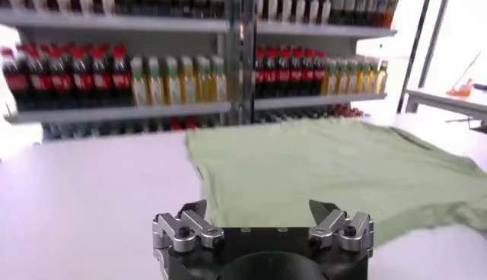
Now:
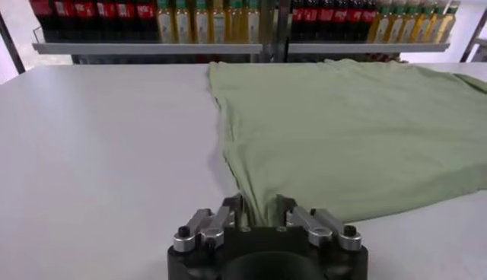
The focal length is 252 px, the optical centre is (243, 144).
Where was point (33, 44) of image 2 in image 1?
[5, 116]
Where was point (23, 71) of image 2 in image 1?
out of view
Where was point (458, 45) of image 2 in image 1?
[394, 92]
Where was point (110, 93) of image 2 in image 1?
[98, 168]
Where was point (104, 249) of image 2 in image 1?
out of view
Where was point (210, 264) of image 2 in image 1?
on the gripper
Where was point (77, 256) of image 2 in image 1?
out of view
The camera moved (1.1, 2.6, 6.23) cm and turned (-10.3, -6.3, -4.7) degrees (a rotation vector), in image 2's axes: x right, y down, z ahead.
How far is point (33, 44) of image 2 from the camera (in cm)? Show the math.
Match in image 1: (5, 116)
Lens distortion: small
With the camera's turn undone = (5, 116) rotated by (10.3, 6.3, 4.7) degrees = (49, 56)
Shift in x = 49 - 33 = 16 px
Pixels from centre = 49 - 243 = -194 px
Depth = (focal length × move right - pixels from centre × move ahead) / shift = (252 × 1.1 - (-194) × 6.23) / 16 = (277.2 - (-1208.62)) / 16 = 1485.82 / 16 = 92.9 cm
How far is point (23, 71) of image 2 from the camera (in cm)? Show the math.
Match in image 1: out of view, so can't triangulate
Depth by eye ≈ 90.5 cm
